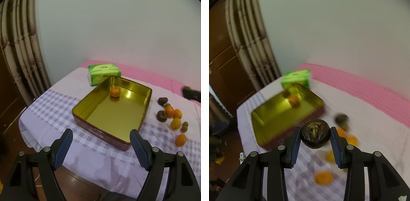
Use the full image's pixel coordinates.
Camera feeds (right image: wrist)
The spot at (x=267, y=39) is how far from the dark fruit at pixel (x=316, y=134)? Roughly is fine. Reply in plain English.
Answer: Around 127 centimetres.
I need to know: is the spot at (x=321, y=51) over 110 centimetres from the camera?
Answer: No
Which is the more faraway one, the spot at (x=374, y=146) or the dark fruit at pixel (x=316, y=134)? Reply in plain English.
Answer: It would be the spot at (x=374, y=146).
What's the z-distance of the spot at (x=346, y=67) from the camera? Roughly is fine. Reply in plain English.
Answer: 45 centimetres, roughly.
Which one's nearer, the spot at (x=390, y=70) or the spot at (x=332, y=183)? Reply in plain English.
Answer: It looks like the spot at (x=332, y=183) is nearer.
